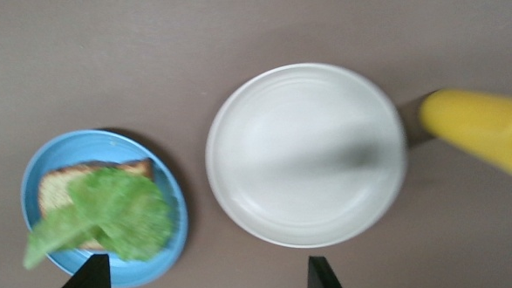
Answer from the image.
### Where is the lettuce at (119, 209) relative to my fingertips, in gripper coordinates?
Left by 11.3 cm, down by 3.8 cm, forward by 20.2 cm.

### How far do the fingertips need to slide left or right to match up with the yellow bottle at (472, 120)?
Right by 19.1 cm.

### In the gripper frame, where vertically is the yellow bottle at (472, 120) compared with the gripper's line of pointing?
Up by 6.5 cm.

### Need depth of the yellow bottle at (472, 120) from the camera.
About 25.3 cm.

